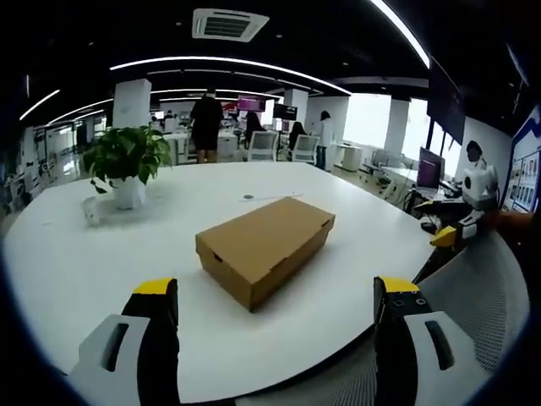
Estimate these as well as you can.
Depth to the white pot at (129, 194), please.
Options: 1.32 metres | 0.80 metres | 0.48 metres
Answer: 0.48 metres
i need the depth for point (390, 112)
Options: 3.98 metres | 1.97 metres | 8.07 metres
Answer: 3.98 metres
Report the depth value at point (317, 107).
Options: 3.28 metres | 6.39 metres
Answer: 6.39 metres
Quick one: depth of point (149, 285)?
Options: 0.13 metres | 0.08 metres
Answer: 0.08 metres
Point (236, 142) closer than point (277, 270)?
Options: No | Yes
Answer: No
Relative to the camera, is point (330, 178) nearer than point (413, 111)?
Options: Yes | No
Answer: Yes
